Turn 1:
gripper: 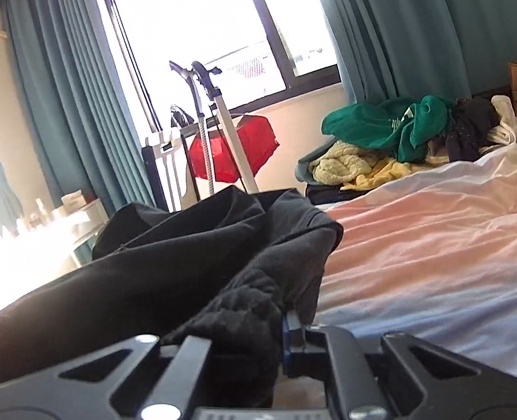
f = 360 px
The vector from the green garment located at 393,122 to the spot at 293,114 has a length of 2 feet.
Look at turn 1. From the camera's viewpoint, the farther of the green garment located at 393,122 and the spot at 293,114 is the spot at 293,114.
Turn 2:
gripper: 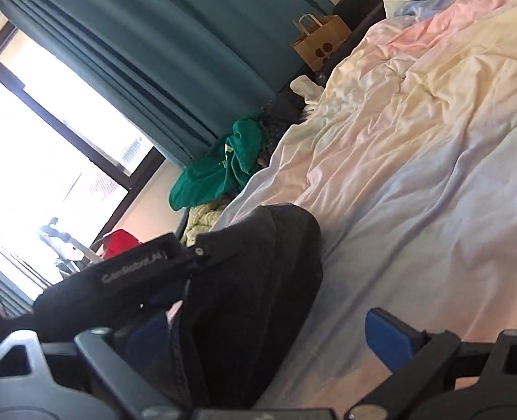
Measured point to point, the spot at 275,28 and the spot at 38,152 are 5 feet apart.
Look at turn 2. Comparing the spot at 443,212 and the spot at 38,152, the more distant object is the spot at 38,152.
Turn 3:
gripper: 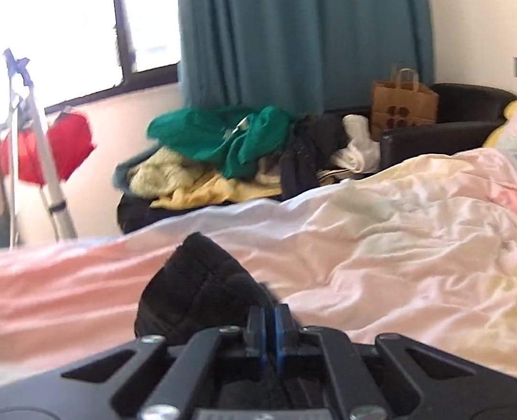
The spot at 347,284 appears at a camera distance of 1 foot.
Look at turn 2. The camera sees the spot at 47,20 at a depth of 5 feet.
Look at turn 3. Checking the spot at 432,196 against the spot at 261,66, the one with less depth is the spot at 432,196.
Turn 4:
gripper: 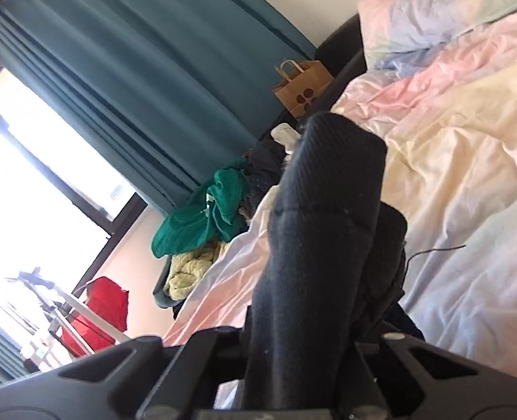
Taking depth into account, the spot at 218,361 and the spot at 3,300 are 8 feet apart.
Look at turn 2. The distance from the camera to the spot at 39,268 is 7 feet.
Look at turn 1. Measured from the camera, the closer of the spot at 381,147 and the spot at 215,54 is the spot at 381,147.
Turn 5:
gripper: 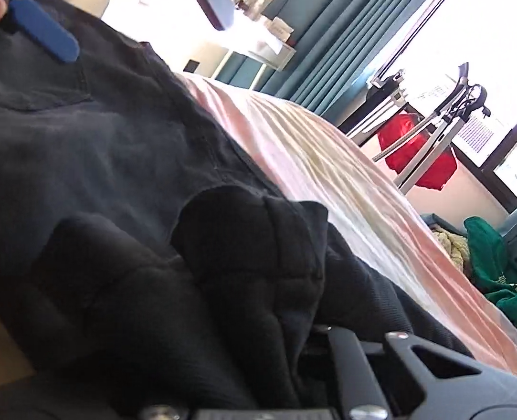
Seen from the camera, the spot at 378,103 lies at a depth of 4 feet.
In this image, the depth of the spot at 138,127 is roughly 1 foot.
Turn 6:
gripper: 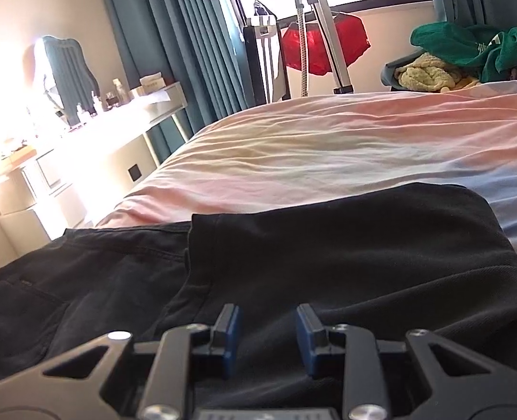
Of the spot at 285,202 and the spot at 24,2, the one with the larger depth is the spot at 24,2.
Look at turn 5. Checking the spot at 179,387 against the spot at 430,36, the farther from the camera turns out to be the spot at 430,36.
